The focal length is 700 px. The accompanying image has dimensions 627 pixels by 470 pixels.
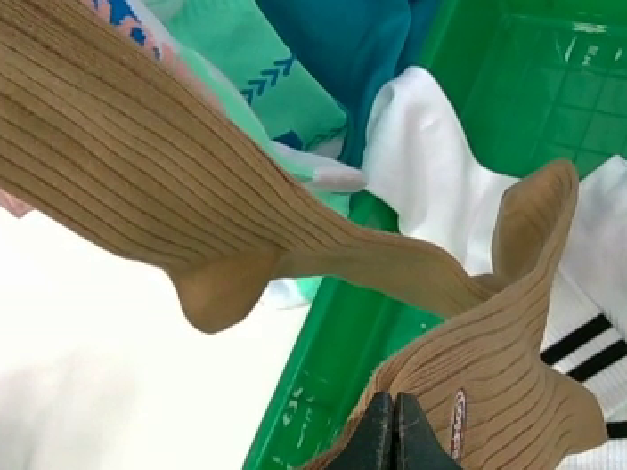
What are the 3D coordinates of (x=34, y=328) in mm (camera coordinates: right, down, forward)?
(-221, 76, 582)

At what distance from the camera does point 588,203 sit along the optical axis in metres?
0.392

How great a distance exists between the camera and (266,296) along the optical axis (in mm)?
491

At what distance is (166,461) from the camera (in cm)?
48.0

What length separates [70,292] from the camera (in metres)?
0.579

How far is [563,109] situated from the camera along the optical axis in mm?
439

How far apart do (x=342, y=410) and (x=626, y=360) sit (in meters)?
0.172

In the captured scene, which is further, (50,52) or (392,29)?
(392,29)

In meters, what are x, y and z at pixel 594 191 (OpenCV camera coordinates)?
(0.164, -0.026, 0.394)

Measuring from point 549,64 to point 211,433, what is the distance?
334mm

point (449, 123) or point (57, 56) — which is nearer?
point (57, 56)

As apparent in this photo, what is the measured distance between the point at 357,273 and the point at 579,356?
0.184 m

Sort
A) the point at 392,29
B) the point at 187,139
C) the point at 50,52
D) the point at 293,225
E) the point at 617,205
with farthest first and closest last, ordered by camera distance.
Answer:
1. the point at 392,29
2. the point at 617,205
3. the point at 293,225
4. the point at 187,139
5. the point at 50,52

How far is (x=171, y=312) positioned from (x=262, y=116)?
0.648ft

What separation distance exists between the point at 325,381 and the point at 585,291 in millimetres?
160

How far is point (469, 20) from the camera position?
0.445 metres

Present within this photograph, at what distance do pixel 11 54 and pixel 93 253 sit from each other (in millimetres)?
442

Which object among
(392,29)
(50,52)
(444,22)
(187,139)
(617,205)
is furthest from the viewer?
(392,29)

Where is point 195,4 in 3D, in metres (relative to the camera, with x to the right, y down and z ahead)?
(-0.050, -0.100, 0.325)

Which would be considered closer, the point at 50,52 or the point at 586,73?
the point at 50,52

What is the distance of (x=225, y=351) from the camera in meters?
0.491

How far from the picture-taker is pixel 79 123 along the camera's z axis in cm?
17.5

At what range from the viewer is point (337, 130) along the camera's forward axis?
1.486 feet
